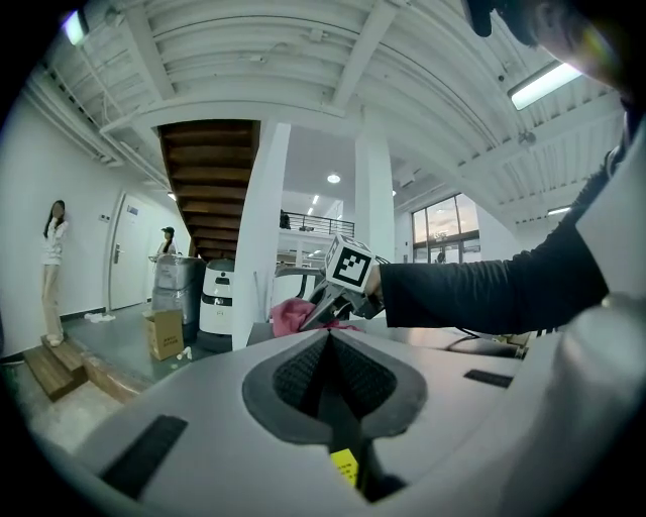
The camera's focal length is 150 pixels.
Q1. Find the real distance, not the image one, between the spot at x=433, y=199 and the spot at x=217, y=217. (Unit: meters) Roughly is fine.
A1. 7.5 m.

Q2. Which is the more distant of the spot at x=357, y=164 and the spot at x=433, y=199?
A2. The spot at x=433, y=199.

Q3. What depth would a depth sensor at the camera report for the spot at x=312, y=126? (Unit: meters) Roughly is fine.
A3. 1.2 m.

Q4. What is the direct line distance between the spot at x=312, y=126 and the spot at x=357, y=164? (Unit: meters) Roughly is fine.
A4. 0.6 m.

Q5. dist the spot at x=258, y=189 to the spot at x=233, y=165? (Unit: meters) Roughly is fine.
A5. 1.1 m.

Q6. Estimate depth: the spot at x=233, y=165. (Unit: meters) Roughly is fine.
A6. 1.6 m.

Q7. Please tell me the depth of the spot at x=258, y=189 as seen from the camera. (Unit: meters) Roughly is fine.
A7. 1.1 m.

